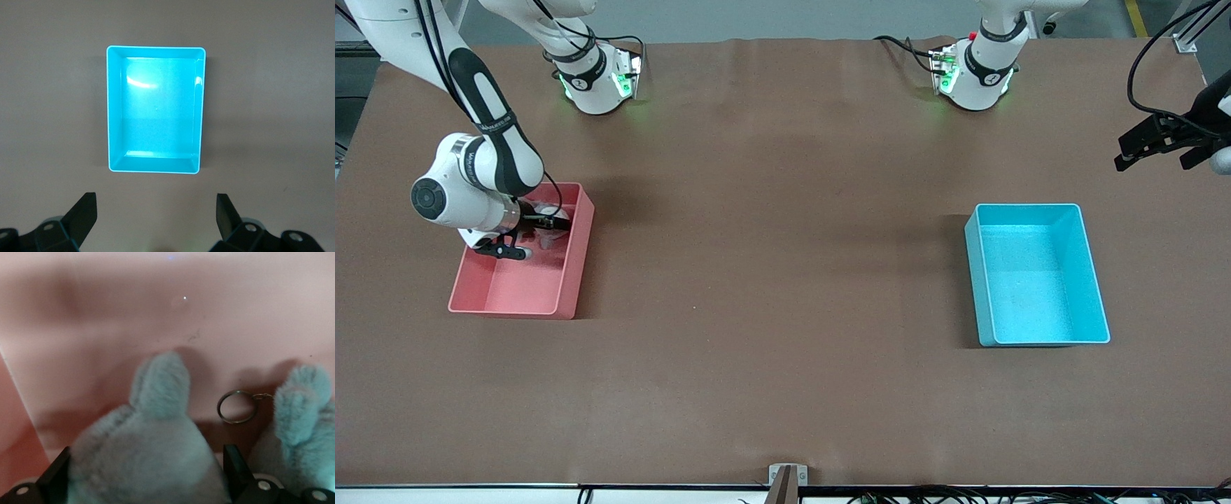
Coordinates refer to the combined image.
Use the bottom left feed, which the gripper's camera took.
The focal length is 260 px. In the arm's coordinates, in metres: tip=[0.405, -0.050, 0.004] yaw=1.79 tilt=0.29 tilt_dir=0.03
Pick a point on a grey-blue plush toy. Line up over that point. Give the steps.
Grey-blue plush toy: pixel (153, 426)
Going straight down, the gripper lands at: (152, 444)
Gap right in the picture ≈ 0.005 m
Gap up in the picture ≈ 0.043 m
Picture right, in the arm's axes = (cos(yaw), sin(yaw)) = (cos(1.79), sin(1.79)) = (-0.217, 0.976)
Picture up, in the arm's axes = (-sin(yaw), cos(yaw)) = (-0.976, -0.217)
Move = gap right × picture right + gap up × picture up = 0.005 × (-0.217, 0.976) + 0.043 × (-0.976, -0.217) = (-0.043, -0.004) m
Goal = tip + move = (0.405, -0.050) + (-0.043, -0.004) = (0.362, -0.054) m
Distance to move = √((-0.043)² + (-0.004)²) = 0.043 m
Lined up before the move (within 0.02 m)? 0.043 ≥ 0.02, so no
